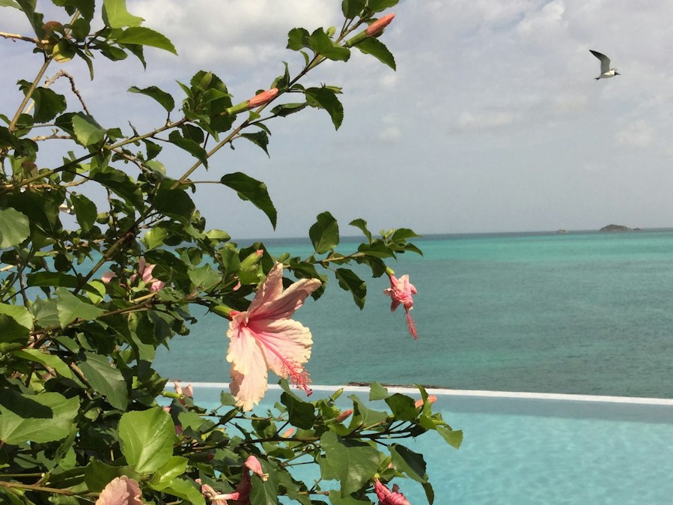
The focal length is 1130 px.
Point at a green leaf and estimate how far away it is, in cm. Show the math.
Pixel: (142, 37)
Opposite edges: (111, 32), (173, 45)
Size in the image = √((173 − 111)² + (45 − 32)²) = 63 px
Real size ≈ 5.1 cm
Depth = focal length × real size / size in the image = 1130 × 5.1 / 63 = 91.5 cm
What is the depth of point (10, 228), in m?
0.867
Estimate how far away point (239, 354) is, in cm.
86.1
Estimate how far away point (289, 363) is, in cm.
90.1
